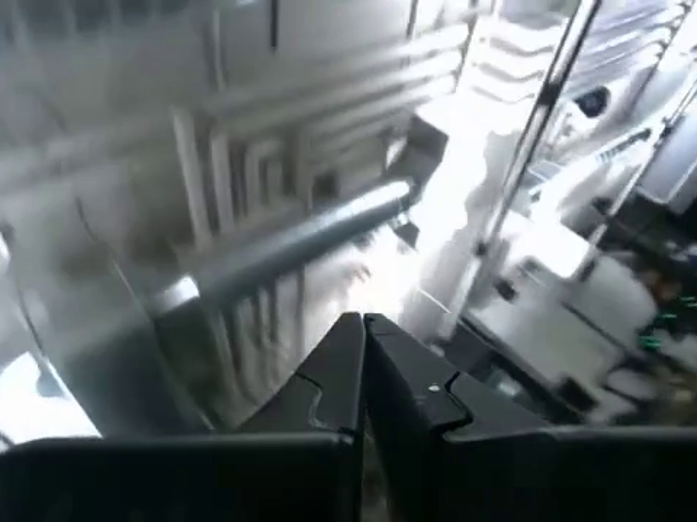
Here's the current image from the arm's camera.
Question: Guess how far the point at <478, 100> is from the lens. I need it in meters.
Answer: The camera sees the point at <478, 100> at a depth of 2.392 m.

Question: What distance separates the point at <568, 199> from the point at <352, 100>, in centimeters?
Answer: The straight-line distance between the point at <568, 199> and the point at <352, 100> is 198.0 cm.

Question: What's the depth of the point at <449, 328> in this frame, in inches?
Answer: The point at <449, 328> appears at a camera distance of 139.0 in.

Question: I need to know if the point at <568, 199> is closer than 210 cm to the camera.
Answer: no

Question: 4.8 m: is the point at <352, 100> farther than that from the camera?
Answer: no

